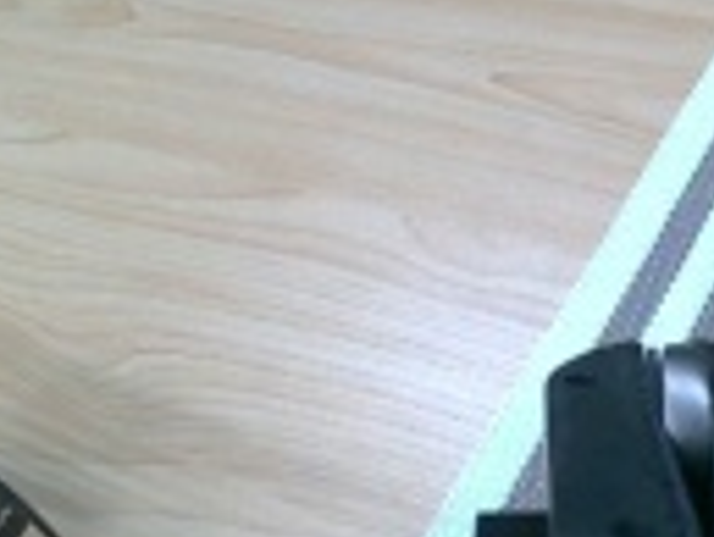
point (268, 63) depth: 0.45 meters.
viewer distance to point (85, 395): 0.37 meters.
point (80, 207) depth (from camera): 0.43 meters.
